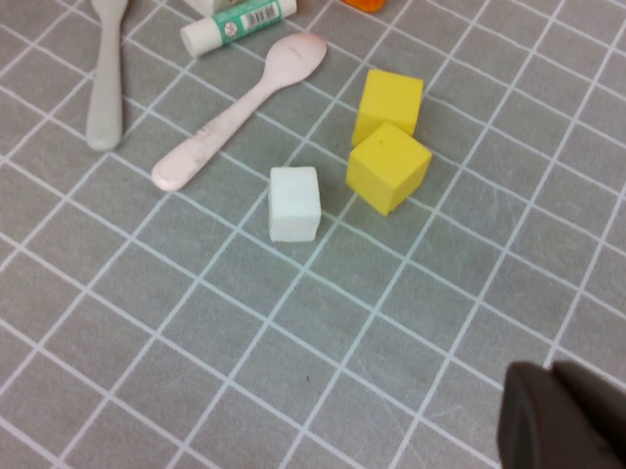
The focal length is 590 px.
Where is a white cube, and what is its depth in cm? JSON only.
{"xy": [295, 203], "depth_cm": 33.5}
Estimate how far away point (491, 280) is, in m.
0.365
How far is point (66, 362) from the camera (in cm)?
32.8
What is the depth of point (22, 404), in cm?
31.8
